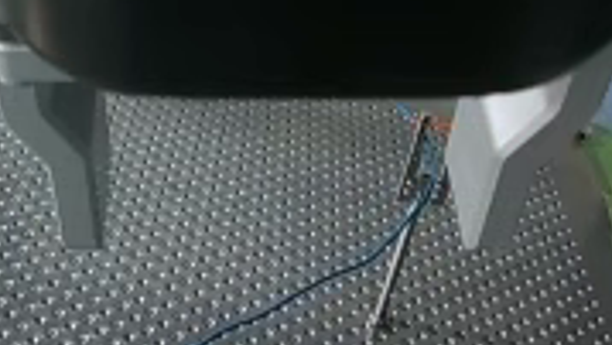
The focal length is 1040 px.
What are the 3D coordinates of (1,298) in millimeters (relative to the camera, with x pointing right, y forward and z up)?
(-202, 673, -84)

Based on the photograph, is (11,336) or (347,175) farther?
(347,175)

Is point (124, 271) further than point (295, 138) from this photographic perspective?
No

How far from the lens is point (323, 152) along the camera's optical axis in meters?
0.934

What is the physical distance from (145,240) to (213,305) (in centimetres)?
8.3

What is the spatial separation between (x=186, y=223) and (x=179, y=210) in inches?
0.78

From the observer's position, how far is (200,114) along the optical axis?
0.942 meters

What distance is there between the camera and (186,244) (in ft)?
2.532

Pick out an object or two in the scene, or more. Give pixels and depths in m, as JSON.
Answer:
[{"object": "thin post", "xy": [391, 274], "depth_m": 0.723}]

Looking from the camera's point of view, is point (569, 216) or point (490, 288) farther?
point (569, 216)

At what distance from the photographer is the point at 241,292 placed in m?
0.736

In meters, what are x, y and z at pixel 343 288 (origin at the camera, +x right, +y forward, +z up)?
(0.027, 0.769, -0.086)

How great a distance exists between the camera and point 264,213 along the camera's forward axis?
828 millimetres

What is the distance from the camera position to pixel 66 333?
660 millimetres

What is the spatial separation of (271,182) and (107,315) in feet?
0.761

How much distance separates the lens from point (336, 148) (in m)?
0.943

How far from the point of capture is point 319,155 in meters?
0.929

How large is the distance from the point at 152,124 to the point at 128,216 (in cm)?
14.6
